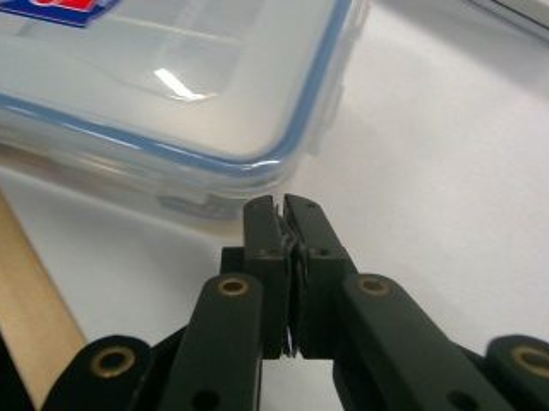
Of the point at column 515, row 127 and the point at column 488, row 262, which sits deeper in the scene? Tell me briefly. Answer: I think the point at column 515, row 127.
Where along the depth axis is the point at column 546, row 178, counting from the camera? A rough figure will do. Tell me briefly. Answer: It's roughly 7 inches from the lens.
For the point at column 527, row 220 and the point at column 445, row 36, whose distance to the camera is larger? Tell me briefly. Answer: The point at column 445, row 36.
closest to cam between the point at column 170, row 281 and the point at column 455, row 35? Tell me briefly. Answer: The point at column 170, row 281 sits closer.
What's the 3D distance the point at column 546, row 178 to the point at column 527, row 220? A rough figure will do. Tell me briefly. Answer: My estimate is 1 inch.
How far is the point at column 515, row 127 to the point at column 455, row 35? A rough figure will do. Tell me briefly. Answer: Close to 3 inches.
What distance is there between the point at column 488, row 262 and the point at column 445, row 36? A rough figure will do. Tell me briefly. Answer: approx 5 inches
